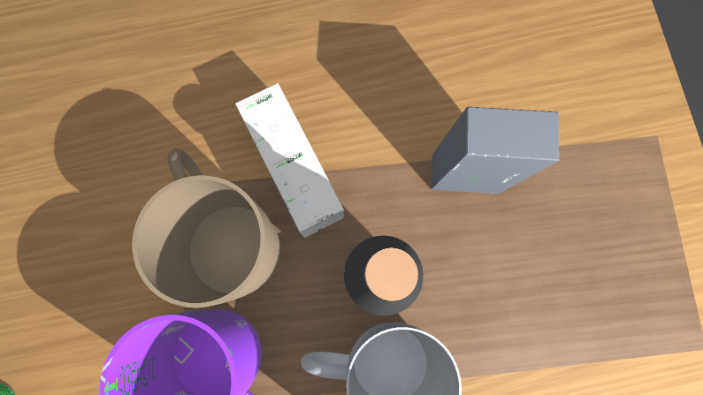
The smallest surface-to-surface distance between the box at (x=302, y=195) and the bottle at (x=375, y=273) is 0.034 m.
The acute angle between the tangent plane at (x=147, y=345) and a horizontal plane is 88°.
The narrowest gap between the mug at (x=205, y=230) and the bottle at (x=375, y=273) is 0.058 m.
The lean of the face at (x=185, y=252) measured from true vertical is 4°.
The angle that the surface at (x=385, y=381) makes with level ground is 0°.
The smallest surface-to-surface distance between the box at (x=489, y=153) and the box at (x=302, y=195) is 0.089 m.
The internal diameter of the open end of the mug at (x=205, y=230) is 0.088 m.
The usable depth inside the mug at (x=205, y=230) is 0.105 m.
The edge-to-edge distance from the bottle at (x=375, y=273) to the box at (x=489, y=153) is 0.074 m.
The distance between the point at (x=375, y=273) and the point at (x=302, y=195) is 0.142 m.
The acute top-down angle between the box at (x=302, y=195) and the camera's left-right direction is 63°.
